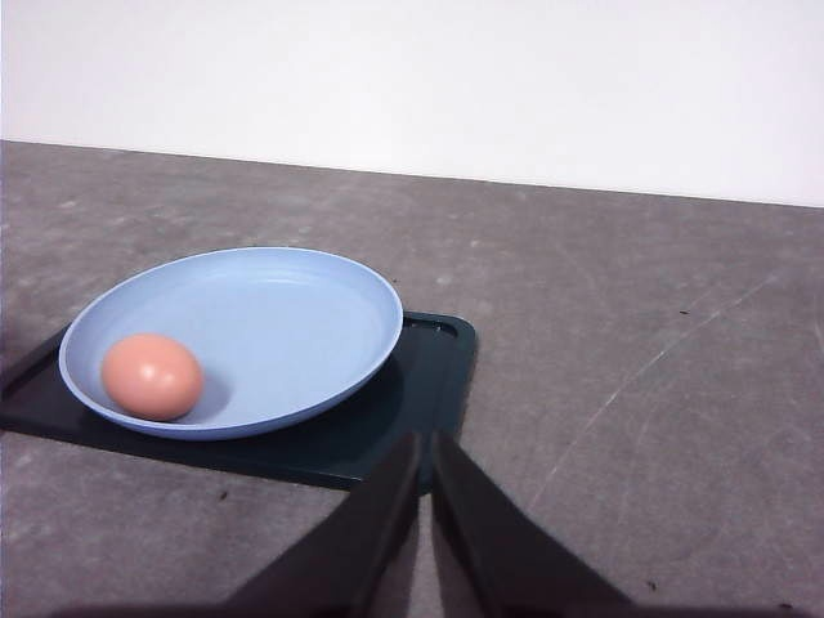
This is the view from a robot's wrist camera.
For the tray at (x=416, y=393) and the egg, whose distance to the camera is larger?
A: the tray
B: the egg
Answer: A: the tray
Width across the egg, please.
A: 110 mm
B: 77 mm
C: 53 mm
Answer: C: 53 mm
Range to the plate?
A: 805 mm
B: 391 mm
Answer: B: 391 mm
